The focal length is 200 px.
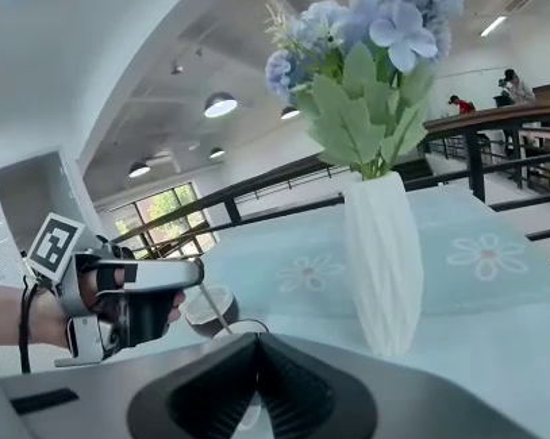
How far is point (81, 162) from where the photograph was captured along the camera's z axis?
211.4 cm

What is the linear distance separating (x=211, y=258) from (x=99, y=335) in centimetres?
67.3

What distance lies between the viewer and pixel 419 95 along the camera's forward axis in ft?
0.365

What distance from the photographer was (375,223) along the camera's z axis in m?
0.162

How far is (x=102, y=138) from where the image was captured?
1.887m

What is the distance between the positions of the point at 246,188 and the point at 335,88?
1.095 metres

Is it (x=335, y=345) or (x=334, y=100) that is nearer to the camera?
(x=334, y=100)

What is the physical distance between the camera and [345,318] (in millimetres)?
301

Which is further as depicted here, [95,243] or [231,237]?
[231,237]

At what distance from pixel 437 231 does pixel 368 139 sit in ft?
1.423

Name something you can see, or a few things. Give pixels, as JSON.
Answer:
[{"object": "spoon", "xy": [212, 305]}, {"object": "cup", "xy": [231, 328]}]

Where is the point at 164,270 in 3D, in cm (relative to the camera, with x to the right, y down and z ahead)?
(-11.1, 5.1, 18.3)

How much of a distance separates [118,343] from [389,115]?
1.048ft

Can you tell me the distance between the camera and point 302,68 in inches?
5.17

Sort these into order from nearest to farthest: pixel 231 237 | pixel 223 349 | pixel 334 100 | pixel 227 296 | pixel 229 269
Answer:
pixel 223 349
pixel 334 100
pixel 227 296
pixel 229 269
pixel 231 237

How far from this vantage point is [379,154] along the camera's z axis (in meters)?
0.144

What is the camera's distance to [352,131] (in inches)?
5.50

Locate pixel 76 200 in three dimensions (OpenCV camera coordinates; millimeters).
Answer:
(-2505, -272, 1912)
